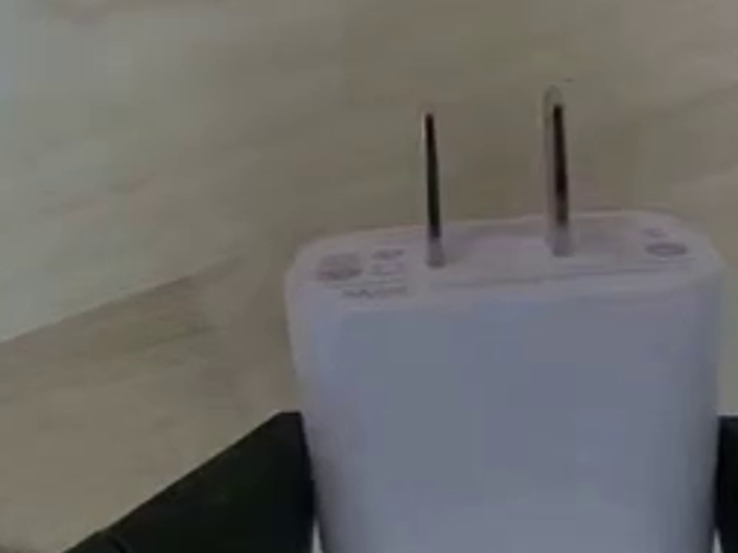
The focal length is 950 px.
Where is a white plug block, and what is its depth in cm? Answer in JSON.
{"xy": [508, 343], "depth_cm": 8.5}
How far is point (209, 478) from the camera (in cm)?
8.5
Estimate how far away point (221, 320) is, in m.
0.12
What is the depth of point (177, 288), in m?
0.12
